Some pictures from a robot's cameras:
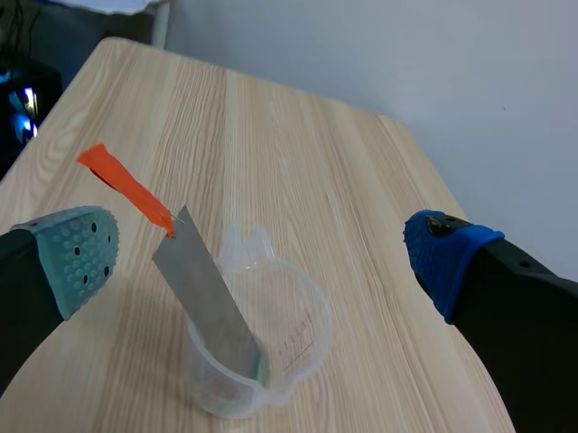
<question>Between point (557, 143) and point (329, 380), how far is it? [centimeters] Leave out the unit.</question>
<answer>65.4</answer>
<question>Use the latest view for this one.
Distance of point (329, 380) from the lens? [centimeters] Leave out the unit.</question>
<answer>29.4</answer>
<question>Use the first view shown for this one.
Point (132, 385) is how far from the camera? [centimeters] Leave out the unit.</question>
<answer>24.1</answer>
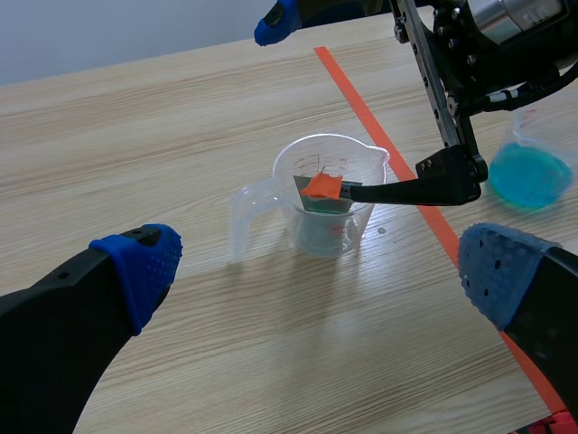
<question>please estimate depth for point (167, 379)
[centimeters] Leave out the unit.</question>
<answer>28.5</answer>
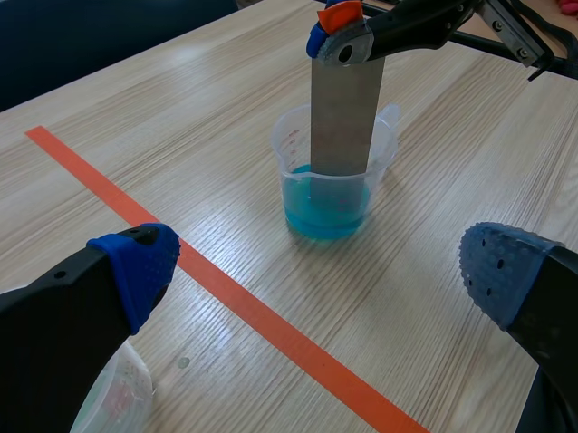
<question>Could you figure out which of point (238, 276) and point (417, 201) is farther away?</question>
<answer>point (417, 201)</answer>
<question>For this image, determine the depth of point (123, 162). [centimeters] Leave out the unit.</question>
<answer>37.8</answer>
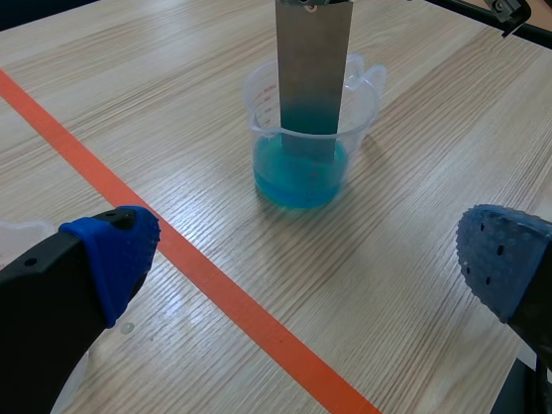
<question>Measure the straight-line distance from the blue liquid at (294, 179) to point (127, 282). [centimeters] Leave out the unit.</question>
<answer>19.7</answer>
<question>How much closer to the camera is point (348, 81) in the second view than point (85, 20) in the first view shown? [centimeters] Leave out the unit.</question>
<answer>37.0</answer>
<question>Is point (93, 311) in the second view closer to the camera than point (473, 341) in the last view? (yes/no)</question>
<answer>Yes</answer>
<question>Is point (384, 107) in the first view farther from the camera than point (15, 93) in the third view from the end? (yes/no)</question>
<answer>Yes</answer>
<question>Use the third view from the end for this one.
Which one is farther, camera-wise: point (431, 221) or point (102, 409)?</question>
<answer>point (431, 221)</answer>
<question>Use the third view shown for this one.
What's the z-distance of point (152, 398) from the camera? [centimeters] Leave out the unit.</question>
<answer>22.6</answer>
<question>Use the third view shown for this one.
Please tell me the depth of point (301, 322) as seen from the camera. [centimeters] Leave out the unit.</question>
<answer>26.1</answer>
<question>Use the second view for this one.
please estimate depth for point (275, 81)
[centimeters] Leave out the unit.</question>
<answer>50.7</answer>
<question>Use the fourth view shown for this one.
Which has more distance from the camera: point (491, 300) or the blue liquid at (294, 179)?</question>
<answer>blue liquid at (294, 179)</answer>
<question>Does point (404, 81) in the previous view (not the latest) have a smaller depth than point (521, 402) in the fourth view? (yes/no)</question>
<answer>No</answer>
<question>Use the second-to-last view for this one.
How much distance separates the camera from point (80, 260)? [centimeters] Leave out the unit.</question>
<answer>7.9</answer>
